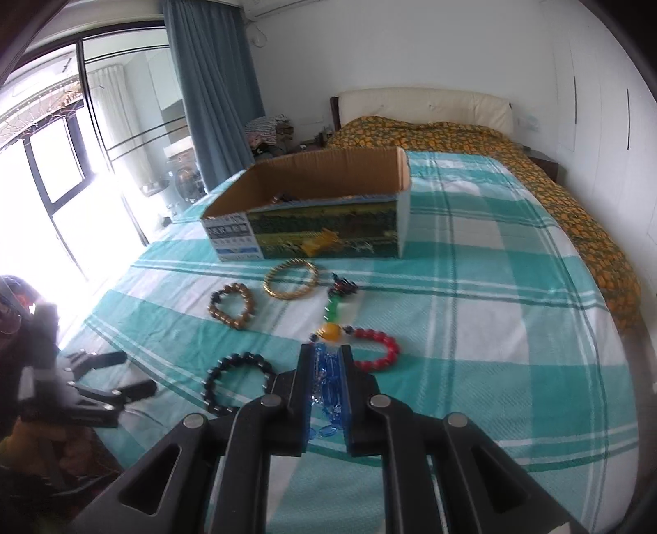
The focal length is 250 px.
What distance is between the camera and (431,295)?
25.0 cm

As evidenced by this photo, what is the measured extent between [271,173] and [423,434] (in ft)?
1.619

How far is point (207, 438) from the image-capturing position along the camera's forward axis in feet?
0.208

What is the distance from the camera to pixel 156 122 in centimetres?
204.8

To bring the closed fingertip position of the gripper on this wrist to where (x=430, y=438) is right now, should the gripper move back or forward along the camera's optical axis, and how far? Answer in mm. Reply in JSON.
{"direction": "back", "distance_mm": 65}

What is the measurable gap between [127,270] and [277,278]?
418 millimetres

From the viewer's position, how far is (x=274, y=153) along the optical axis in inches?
87.62

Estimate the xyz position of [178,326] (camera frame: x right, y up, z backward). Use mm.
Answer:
(-189, -54, -287)

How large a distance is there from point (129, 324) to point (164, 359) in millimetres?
132

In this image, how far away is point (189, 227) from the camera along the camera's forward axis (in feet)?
1.735

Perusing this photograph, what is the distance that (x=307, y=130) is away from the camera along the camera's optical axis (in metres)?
2.350

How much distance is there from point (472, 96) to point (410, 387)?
8.280 ft

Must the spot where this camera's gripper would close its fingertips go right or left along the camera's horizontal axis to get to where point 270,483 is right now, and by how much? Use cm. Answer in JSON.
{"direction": "left", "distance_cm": 4.0}

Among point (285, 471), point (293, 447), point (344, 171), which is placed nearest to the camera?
point (293, 447)

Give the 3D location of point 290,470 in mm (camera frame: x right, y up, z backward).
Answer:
(-25, -138, -148)

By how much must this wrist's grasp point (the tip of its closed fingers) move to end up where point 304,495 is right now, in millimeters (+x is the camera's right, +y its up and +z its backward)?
(-15, -113, -4)

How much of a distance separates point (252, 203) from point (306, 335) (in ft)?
1.086

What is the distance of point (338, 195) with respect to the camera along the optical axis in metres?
0.466

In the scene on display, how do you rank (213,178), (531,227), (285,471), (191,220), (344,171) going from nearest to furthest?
(285,471)
(531,227)
(344,171)
(191,220)
(213,178)

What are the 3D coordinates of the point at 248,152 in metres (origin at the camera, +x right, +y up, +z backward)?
(-0.639, 1.121, -1.870)

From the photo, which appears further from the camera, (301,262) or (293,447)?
(301,262)

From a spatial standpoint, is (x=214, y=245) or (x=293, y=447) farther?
(x=214, y=245)

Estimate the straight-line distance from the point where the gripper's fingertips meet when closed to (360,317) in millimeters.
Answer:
125

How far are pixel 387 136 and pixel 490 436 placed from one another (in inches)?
84.07

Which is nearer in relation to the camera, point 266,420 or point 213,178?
point 266,420

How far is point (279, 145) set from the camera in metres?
2.228

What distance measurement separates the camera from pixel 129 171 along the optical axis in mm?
2148
